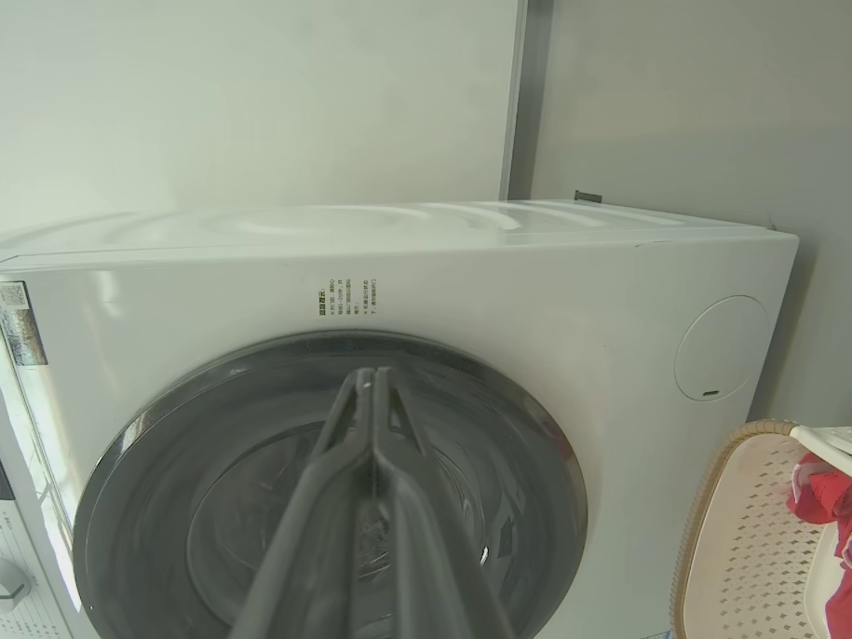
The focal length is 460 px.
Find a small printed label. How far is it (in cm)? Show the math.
Position in the image: (345, 296)
Edges: (317, 297), (377, 297)
Apparent span = 377 - 317 = 60 px
True span ≈ 5.1 cm
Depth = focal length × true span / apparent span = 460 × 5.1 / 60 = 39.1 cm
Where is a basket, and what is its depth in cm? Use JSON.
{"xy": [755, 574], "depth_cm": 46.6}
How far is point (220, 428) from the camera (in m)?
0.406
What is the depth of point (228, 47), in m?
0.860
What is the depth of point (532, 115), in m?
1.057
